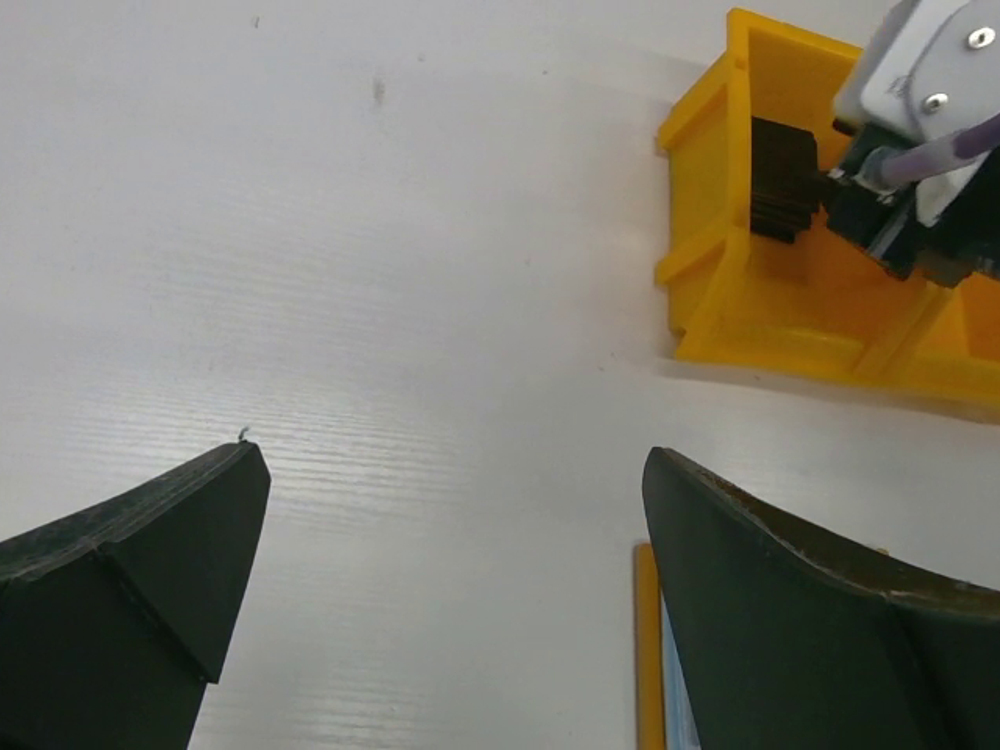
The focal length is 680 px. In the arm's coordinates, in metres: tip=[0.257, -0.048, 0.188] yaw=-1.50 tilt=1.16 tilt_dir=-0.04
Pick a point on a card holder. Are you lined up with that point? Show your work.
Card holder: at (647, 641)
Spot straight below the gripper: (371, 511)
Error right in the picture ≈ 0.140 m
Error up in the picture ≈ -0.060 m
Picture right, in the arm's axes = (cos(yaw), sin(yaw)) = (cos(-1.50), sin(-1.50)) = (0.071, -0.997)
Picture up, in the arm's axes = (-sin(yaw), cos(yaw)) = (0.997, 0.071)
Move = error right × picture right + error up × picture up = 0.140 × (0.071, -0.997) + (-0.060) × (0.997, 0.071) = (-0.050, -0.144) m
Goal = tip + move = (0.257, -0.048) + (-0.050, -0.144) = (0.207, -0.192) m
Length of the move = √((-0.050)² + (-0.144)²) = 0.152 m
Lined up (within 0.02 m)? 0.152 ≥ 0.02, so no
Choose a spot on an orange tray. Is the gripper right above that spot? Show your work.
Orange tray: at (802, 313)
Spot straight below the gripper: (371, 511)
Error right in the picture ≈ 0.255 m
Error up in the picture ≈ 0.124 m
Picture right, in the arm's axes = (cos(yaw), sin(yaw)) = (cos(-1.50), sin(-1.50)) = (0.071, -0.997)
Picture up, in the arm's axes = (-sin(yaw), cos(yaw)) = (0.997, 0.071)
Move = error right × picture right + error up × picture up = 0.255 × (0.071, -0.997) + 0.124 × (0.997, 0.071) = (0.142, -0.245) m
Goal = tip + move = (0.257, -0.048) + (0.142, -0.245) = (0.399, -0.293) m
Length of the move = √(0.142² + (-0.245)²) = 0.283 m
Lined up (within 0.02 m)? 0.283 ≥ 0.02, so no
